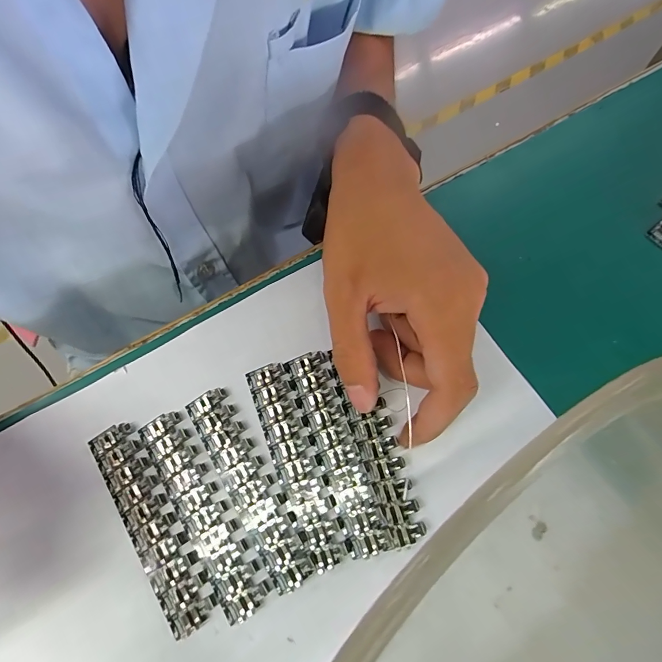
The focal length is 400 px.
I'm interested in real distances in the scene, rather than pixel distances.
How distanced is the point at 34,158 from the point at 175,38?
0.271ft

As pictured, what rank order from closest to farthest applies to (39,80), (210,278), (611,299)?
(39,80) < (210,278) < (611,299)

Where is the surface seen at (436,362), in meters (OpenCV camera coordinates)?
(0.049, 0.015, 0.185)

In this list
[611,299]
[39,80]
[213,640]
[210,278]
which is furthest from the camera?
[611,299]

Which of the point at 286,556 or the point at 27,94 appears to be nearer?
the point at 27,94

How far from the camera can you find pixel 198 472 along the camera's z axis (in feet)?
0.71

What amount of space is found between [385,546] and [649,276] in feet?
1.09

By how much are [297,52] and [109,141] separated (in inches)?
4.30

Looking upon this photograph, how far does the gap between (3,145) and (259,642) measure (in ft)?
0.83

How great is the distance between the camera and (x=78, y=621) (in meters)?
0.20

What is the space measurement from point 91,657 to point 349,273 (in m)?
0.23

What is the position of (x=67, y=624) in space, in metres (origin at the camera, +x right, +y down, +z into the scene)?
(-0.130, 0.145, 0.197)

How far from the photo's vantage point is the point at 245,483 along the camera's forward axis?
0.702 feet

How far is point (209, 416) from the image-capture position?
0.23 meters

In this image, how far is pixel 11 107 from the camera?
16.2cm

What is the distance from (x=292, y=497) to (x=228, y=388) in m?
0.07

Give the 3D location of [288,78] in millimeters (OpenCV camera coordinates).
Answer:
(-24, -143, 226)

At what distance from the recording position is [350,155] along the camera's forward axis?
22.9 centimetres

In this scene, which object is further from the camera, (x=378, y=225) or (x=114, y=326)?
(x=114, y=326)

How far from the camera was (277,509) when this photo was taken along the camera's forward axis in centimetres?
20.9

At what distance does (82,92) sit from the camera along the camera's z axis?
0.17 m

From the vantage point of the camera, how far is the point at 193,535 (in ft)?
0.68
